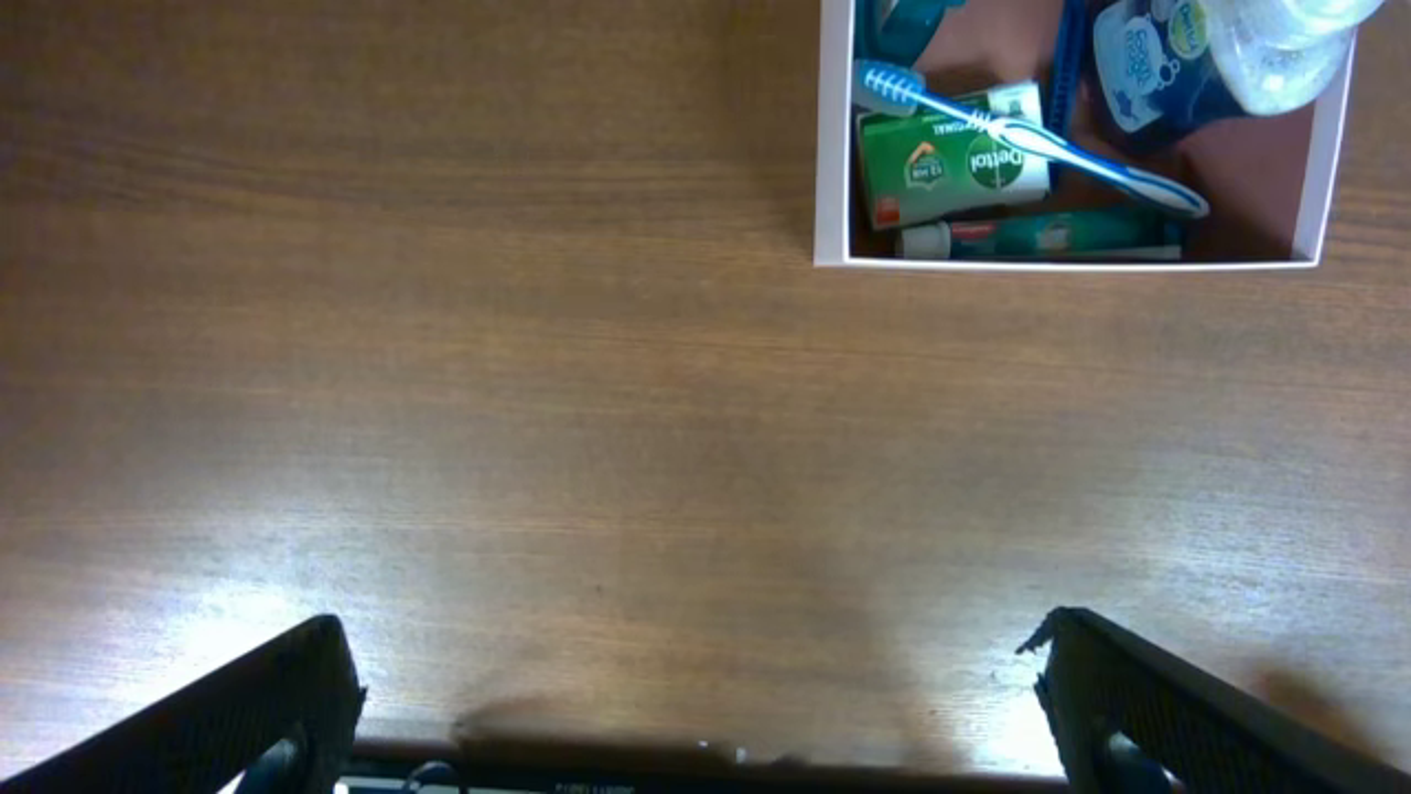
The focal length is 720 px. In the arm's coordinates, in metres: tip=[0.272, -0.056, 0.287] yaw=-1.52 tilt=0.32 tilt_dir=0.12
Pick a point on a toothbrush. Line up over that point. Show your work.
Toothbrush: pixel (889, 91)
Where the gripper would land: (718, 387)
Gap right in the picture ≈ 0.076 m
Gap up in the picture ≈ 0.142 m
Picture right, in the arm's axes = (cos(yaw), sin(yaw)) = (cos(-1.52), sin(-1.52)) = (0.051, -0.999)
Picture up, in the arm's axes = (-sin(yaw), cos(yaw)) = (0.999, 0.051)
Move = gap right * picture right + gap up * picture up = 0.076 * (0.051, -0.999) + 0.142 * (0.999, 0.051) = (0.146, -0.069) m
Target = tip + move = (0.272, -0.056) + (0.146, -0.069) = (0.418, -0.125) m
Length of the move = sqrt(0.146^2 + (-0.069)^2) = 0.161 m
Lined up before the move (within 0.02 m)? 0.161 >= 0.02, so no
